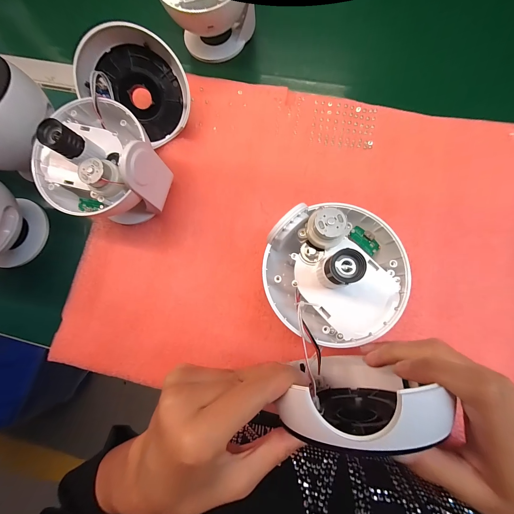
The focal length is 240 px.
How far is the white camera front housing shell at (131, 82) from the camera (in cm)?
27.9
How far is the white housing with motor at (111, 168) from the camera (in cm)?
25.1
